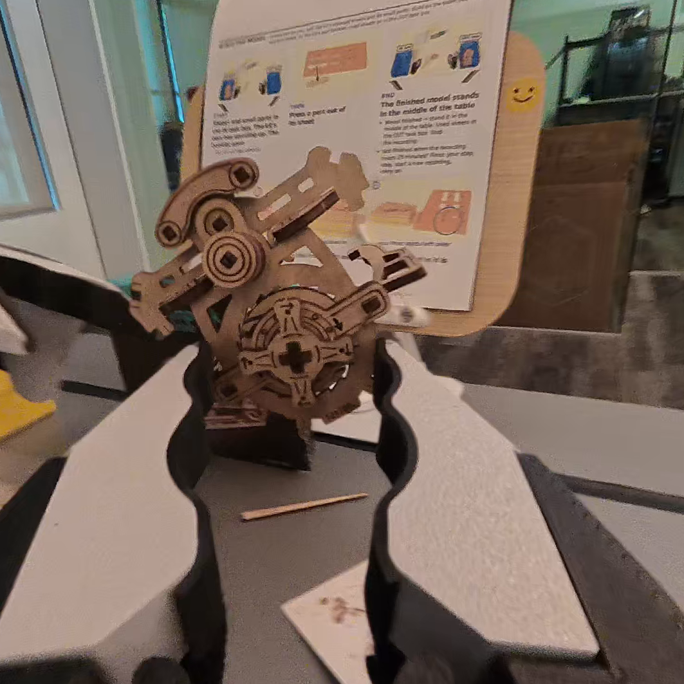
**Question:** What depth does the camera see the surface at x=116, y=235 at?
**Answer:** Roughly 3430 millimeters

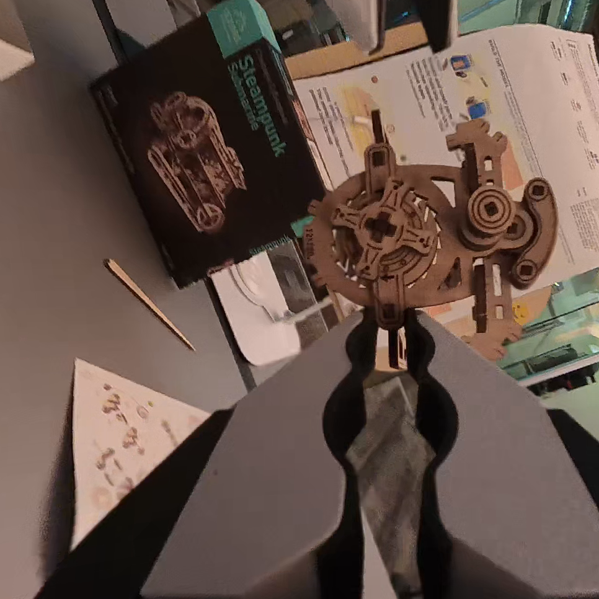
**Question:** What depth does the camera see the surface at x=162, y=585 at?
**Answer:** Roughly 66 millimeters

